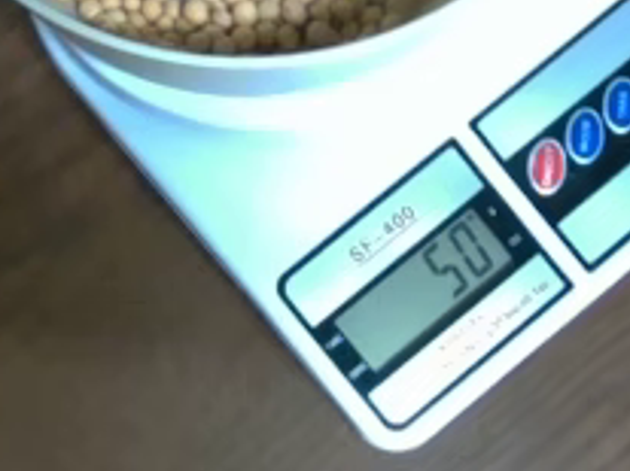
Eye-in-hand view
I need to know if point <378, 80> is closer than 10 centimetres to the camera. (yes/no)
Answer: No.
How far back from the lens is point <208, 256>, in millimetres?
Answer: Approximately 306 millimetres.
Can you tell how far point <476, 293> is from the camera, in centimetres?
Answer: Looks like 29.3 centimetres.
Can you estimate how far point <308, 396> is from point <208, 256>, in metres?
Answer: They're about 0.053 metres apart.
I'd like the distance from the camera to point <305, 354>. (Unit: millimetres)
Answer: It's roughly 282 millimetres from the lens.
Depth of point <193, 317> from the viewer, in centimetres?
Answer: Somewhere near 30.1 centimetres.
